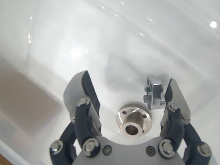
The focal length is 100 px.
check: width of the brass-coloured flanged bushing seen at (134, 120) < 2.3 centimetres? Return a boolean. False
For this photo, is the silver bracket seen at (152, 94) or the brass-coloured flanged bushing seen at (134, 120) closer to the camera? silver bracket
